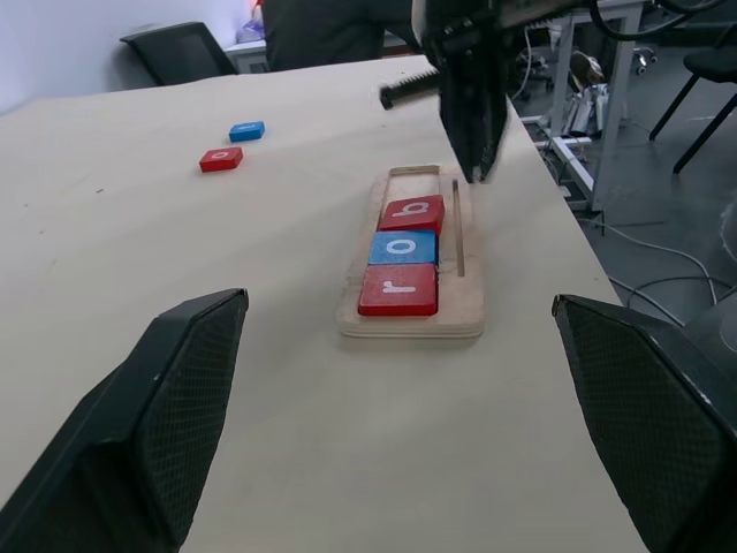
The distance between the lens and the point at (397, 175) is 31.0 centimetres.
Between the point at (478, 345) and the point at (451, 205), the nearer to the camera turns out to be the point at (478, 345).
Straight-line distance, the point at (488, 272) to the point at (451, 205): 5.1 centimetres.
